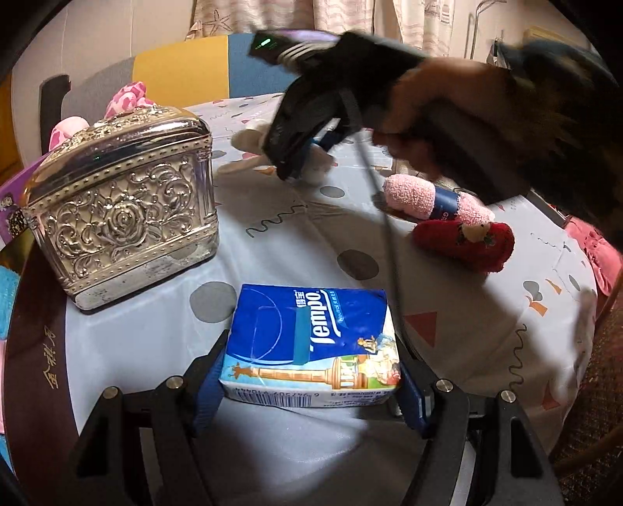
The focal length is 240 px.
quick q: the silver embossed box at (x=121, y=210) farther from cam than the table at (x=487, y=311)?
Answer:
no
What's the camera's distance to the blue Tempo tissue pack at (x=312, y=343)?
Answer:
Around 0.091 m.
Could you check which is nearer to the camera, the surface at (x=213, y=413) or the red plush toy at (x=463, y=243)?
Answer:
It looks like the surface at (x=213, y=413) is nearer.
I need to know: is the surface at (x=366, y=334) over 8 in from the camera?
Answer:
no
